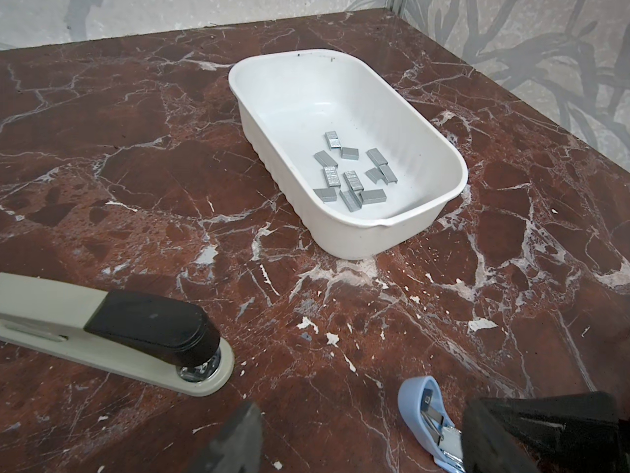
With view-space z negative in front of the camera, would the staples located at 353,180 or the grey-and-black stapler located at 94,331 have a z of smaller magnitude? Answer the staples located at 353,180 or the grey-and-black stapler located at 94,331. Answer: the grey-and-black stapler
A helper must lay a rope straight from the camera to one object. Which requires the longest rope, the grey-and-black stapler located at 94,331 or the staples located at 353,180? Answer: the staples
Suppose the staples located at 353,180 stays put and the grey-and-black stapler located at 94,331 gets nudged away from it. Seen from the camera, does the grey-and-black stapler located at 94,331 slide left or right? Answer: left
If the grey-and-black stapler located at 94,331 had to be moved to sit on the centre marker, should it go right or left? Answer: right
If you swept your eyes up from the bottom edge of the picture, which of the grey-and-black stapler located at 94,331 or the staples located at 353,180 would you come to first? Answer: the grey-and-black stapler
